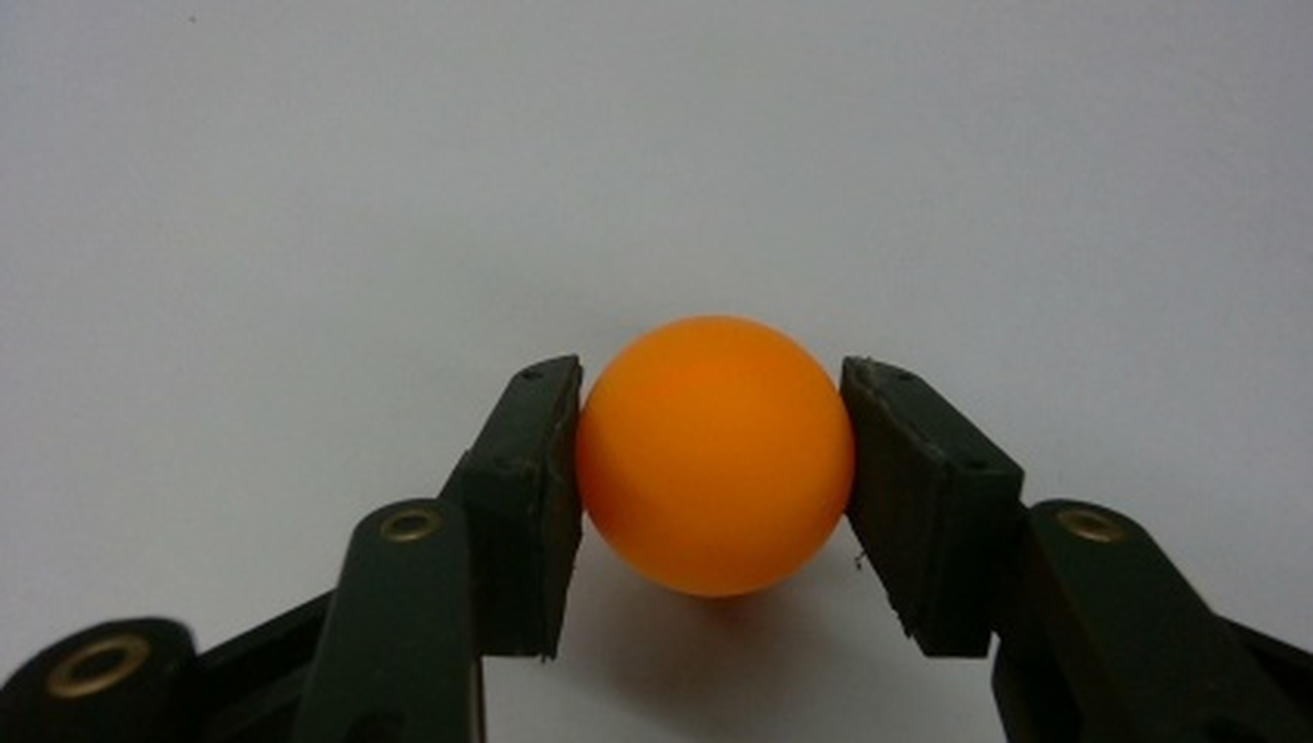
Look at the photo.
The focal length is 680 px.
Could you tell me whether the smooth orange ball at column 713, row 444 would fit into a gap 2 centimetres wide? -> No
